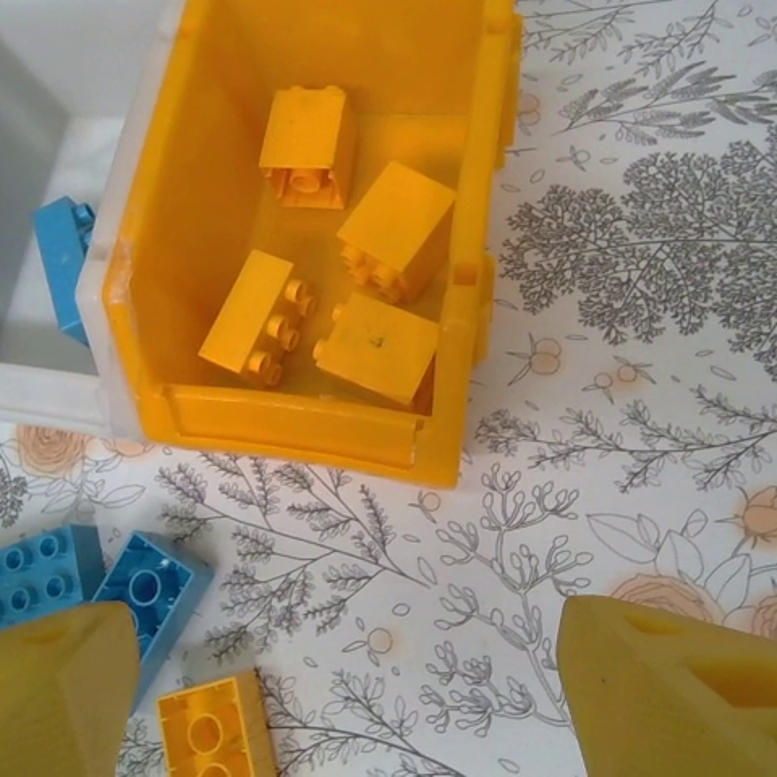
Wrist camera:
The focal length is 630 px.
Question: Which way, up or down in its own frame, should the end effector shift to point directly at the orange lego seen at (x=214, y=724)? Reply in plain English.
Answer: For pointing at the orange lego seen at (x=214, y=724), the required vertical shift in gripper coordinates is down.

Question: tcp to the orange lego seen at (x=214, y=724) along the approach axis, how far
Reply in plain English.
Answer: It's 82 mm.

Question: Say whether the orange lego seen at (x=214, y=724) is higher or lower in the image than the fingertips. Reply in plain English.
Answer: The orange lego seen at (x=214, y=724) is lower in the image.

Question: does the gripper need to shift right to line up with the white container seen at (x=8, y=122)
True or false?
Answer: False.

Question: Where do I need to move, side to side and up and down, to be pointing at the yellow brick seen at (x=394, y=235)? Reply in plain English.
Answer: Translate 21 mm right and 23 mm up.

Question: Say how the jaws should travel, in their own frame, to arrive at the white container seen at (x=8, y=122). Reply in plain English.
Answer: You'd move 157 mm left, 60 mm up and 256 mm forward.

